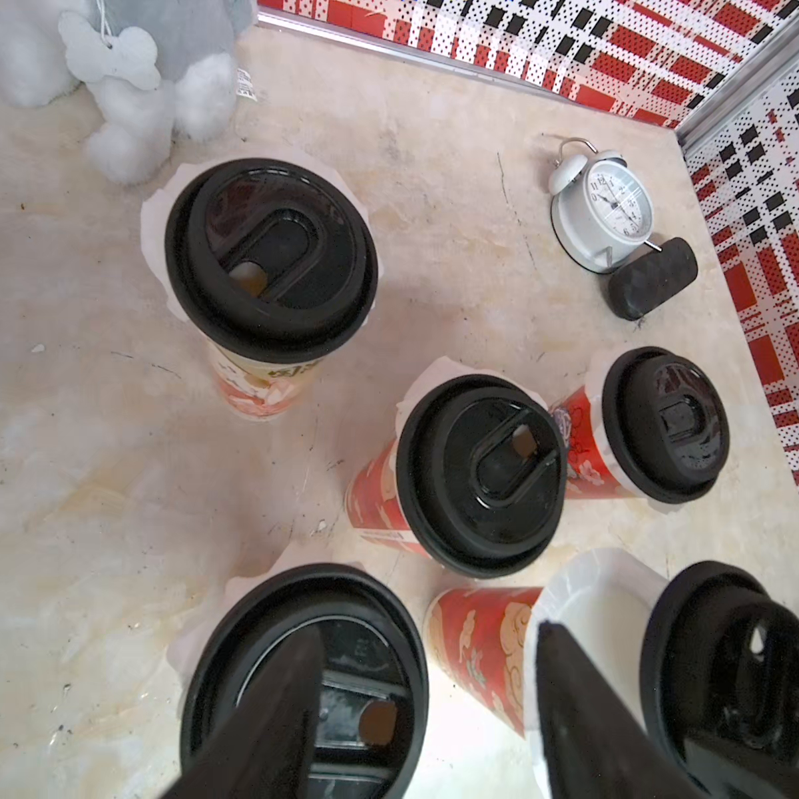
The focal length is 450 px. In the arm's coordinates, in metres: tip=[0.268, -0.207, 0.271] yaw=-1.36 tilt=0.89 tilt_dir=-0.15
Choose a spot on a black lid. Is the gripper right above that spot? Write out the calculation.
Black lid: at (271, 251)
Spot straight below the gripper: (342, 616)
Offset right in the picture ≈ -0.038 m
Offset up in the picture ≈ 0.132 m
Picture right, in the arm's axes = (cos(yaw), sin(yaw)) = (cos(-1.36), sin(-1.36)) = (0.209, -0.978)
Picture up, in the arm's axes = (-sin(yaw), cos(yaw)) = (0.978, 0.209)
Move = offset right × picture right + offset up × picture up = -0.038 × (0.209, -0.978) + 0.132 × (0.978, 0.209) = (0.121, 0.065) m
Target = tip + move = (0.268, -0.207) + (0.121, 0.065) = (0.389, -0.142) m
Length of the move = √(0.121² + 0.065²) = 0.137 m
Lined up (within 0.02 m)? 0.137 ≥ 0.02, so no
